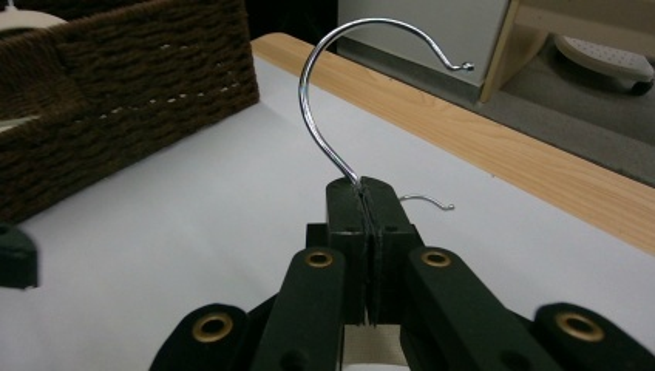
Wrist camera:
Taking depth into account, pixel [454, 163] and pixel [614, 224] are 12.8 cm apart.
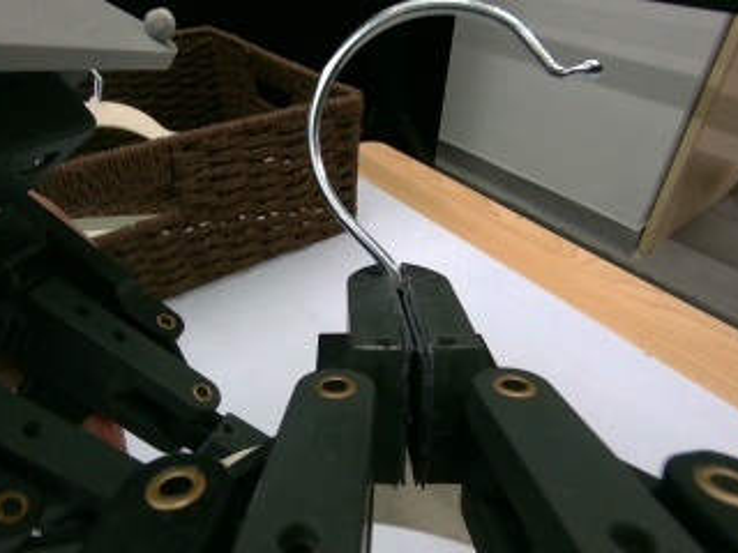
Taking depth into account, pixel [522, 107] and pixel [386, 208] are 120.8 cm apart.
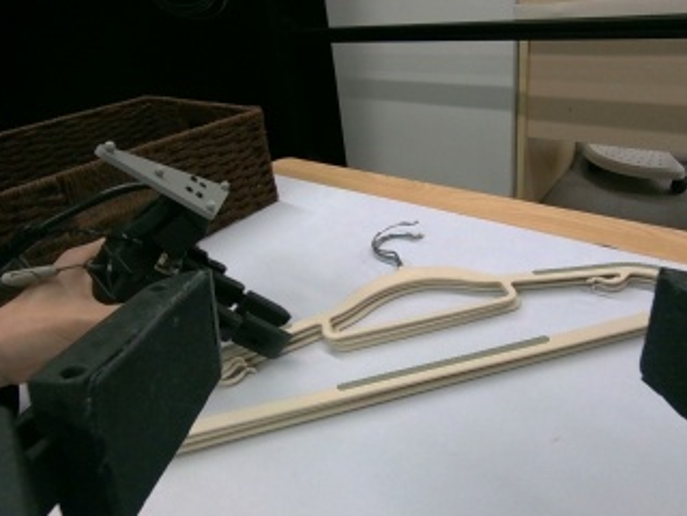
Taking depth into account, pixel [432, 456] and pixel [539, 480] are 6.0 cm apart.
